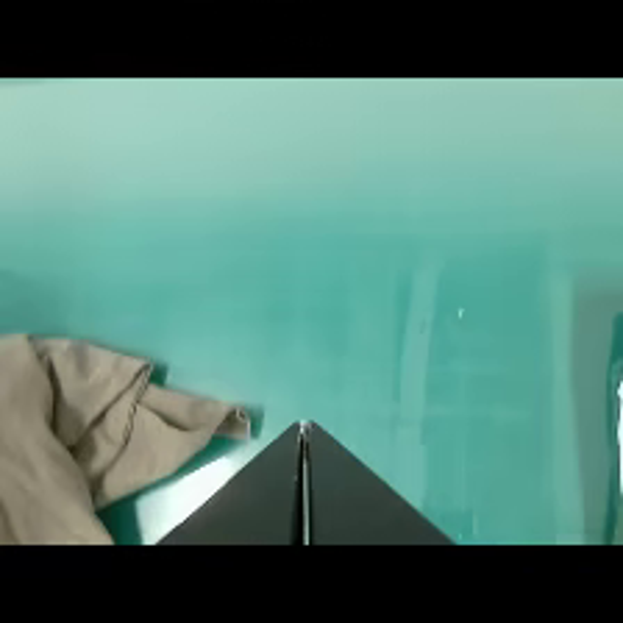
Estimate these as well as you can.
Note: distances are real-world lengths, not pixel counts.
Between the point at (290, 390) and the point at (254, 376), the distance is 3.5 centimetres.
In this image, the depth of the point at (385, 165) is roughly 57.7 centimetres.
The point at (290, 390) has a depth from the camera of 53.9 centimetres.
